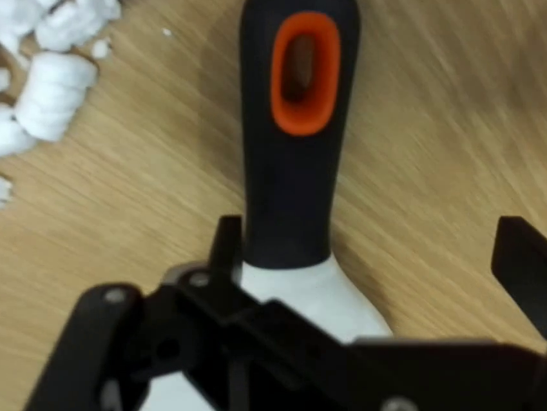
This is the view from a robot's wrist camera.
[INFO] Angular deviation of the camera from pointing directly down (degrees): 40 deg
